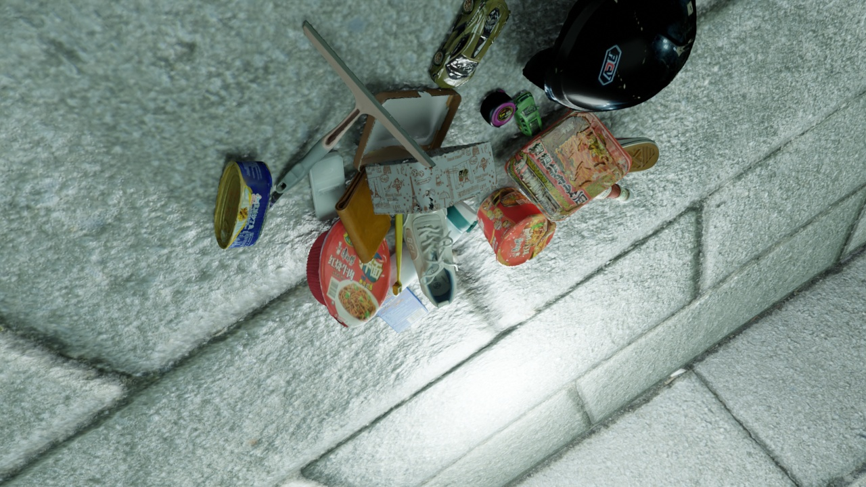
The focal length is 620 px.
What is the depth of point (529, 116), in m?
1.08
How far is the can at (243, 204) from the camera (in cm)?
90.8
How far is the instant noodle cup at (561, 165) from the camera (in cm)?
114.1
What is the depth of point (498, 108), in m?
1.02
